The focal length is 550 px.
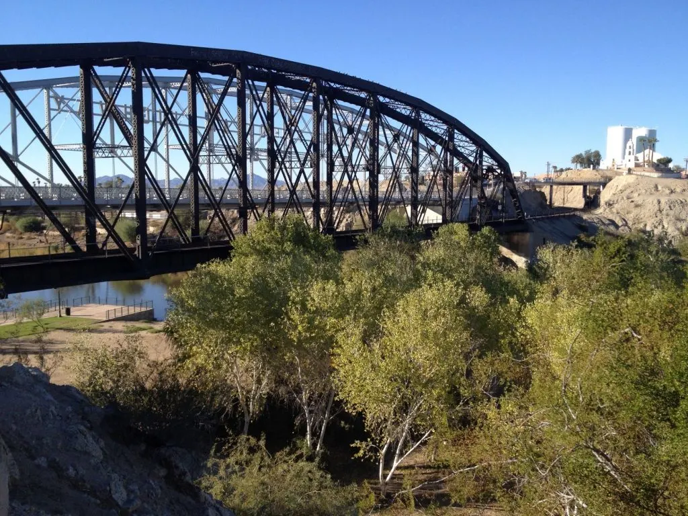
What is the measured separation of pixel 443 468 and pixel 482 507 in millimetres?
2895

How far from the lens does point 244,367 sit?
826 inches

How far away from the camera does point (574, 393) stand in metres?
13.3

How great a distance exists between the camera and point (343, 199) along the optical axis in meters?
41.5

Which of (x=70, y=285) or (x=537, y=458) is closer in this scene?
(x=537, y=458)

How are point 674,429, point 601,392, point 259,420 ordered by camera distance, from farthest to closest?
point 259,420
point 601,392
point 674,429

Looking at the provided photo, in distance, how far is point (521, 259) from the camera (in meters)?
63.8

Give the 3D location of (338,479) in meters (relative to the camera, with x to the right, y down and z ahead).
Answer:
(-0.18, 7.74, 19.19)

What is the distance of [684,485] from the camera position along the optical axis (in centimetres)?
967

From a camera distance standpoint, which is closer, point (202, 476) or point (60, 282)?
point (202, 476)

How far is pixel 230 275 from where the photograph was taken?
2184cm

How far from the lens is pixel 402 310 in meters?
17.4

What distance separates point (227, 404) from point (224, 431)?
1350mm

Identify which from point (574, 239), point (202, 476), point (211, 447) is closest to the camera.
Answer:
point (202, 476)

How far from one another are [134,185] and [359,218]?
5216cm

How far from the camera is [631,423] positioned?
11.9m

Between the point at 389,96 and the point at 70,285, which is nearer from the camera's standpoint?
the point at 70,285

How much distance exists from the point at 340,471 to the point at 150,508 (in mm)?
9178

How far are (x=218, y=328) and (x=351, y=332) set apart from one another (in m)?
5.03

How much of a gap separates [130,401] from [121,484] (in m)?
6.22

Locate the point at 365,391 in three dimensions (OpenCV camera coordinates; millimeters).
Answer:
(629, 3842, 15812)

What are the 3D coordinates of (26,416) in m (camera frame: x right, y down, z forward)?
(-7.64, 3.82, 13.21)

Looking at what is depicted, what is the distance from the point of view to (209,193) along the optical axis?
27562mm
